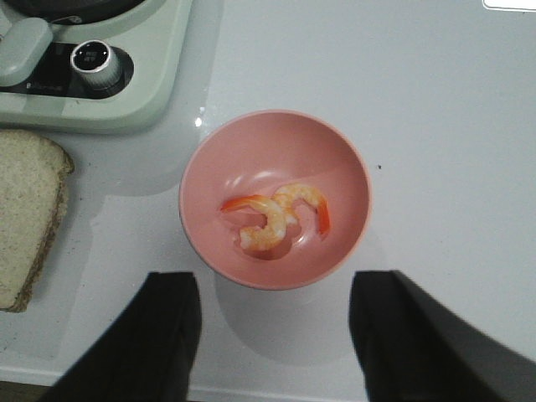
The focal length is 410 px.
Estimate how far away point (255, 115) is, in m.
0.317
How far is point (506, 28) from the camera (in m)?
0.409
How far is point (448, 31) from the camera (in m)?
0.410
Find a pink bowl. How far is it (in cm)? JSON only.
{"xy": [266, 150], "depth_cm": 34.1}
